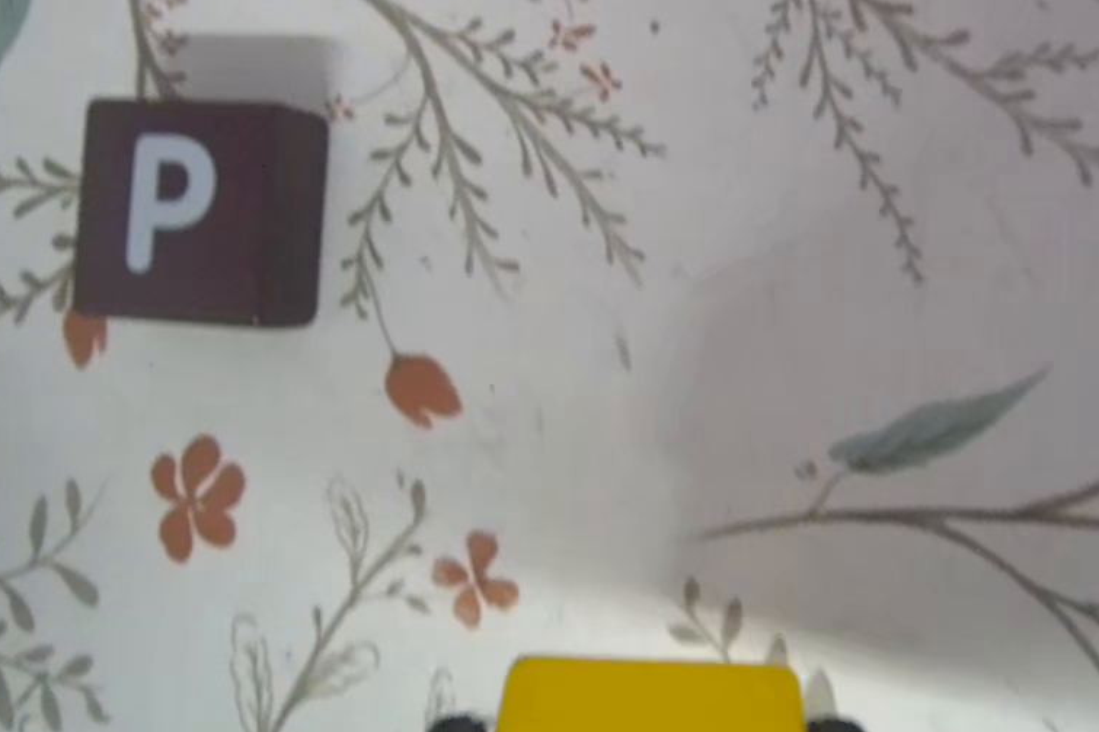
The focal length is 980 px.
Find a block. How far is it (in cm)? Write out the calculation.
Location: (197, 181)
Opposite edges: (78, 204), (323, 219)
Apparent size = √((323 − 78)² + (219 − 204)²) = 245 px
Physical size ≈ 3.4 cm
Distance from the camera = focal length × physical size / apparent size = 980 × 3.4 / 245 = 13.6 cm
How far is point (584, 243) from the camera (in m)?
0.14
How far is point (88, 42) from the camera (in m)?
0.16
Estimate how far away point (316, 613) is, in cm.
14.5
